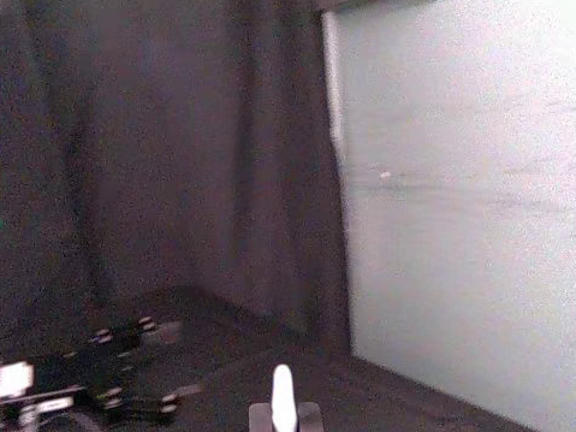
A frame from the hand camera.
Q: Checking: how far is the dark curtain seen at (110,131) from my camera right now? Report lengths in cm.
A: The dark curtain seen at (110,131) sits about 78.6 cm away.
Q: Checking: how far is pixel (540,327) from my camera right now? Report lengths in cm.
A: Pixel (540,327) sits about 73.1 cm away.
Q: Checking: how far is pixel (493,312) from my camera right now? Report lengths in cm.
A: Pixel (493,312) sits about 77.8 cm away.
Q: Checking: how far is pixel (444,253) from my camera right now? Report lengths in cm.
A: Pixel (444,253) sits about 82.1 cm away.
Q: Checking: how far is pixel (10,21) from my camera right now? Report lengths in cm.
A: Pixel (10,21) sits about 66.4 cm away.
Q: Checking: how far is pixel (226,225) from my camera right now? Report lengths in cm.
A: Pixel (226,225) sits about 90.9 cm away.
